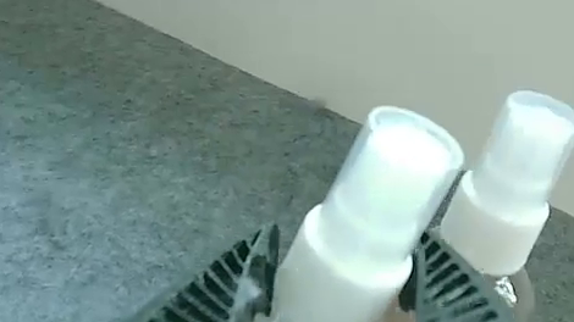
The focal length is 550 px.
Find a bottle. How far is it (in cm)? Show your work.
Pixel: (497, 211)
Edge pixels: (458, 186), (549, 211)
Apparent size = √((549 - 458)² + (211 - 186)²) = 94 px
Physical size ≈ 2.2 cm
Depth = focal length · physical size / apparent size = 550 · 2.2 / 94 = 12.9 cm
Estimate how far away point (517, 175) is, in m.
0.12
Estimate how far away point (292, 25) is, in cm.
37.1
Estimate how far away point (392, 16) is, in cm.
33.4
